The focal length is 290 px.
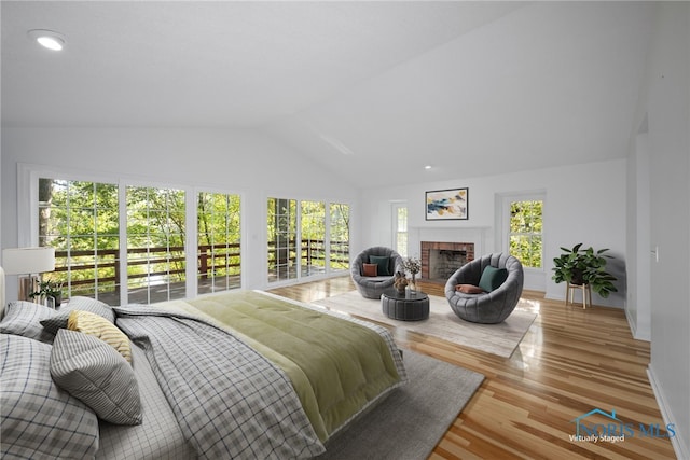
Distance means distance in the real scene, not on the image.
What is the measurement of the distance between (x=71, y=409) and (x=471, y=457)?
189cm

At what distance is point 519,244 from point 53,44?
660 cm

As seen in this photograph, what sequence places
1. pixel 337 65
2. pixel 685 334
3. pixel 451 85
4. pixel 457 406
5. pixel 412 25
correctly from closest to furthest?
pixel 685 334 → pixel 457 406 → pixel 412 25 → pixel 337 65 → pixel 451 85

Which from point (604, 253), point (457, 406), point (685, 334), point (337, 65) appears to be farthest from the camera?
point (604, 253)

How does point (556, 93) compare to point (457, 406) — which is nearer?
point (457, 406)

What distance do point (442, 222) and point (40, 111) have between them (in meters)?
6.34

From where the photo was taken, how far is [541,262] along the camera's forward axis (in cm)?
537

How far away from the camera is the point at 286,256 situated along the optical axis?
20.1 ft

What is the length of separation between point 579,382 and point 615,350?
1002mm

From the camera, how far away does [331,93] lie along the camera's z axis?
3893 millimetres

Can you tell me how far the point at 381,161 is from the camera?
6039 mm

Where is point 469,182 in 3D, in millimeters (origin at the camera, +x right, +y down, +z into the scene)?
(2567, -978, 6012)

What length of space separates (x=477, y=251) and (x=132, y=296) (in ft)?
19.6

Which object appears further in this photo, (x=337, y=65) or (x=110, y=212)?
(x=110, y=212)

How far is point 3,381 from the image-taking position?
0.95 metres

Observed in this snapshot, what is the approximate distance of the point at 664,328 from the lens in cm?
191

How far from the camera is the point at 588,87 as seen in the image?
3.29 metres

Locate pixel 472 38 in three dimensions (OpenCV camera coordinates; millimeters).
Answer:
(1247, -1873, 2846)

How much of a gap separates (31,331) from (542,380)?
3.48 meters

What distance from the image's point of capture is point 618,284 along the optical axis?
438cm

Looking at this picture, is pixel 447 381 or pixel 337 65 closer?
pixel 447 381

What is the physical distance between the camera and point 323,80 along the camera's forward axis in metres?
3.37

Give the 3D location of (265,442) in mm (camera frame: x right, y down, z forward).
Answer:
(-350, 937, 1286)
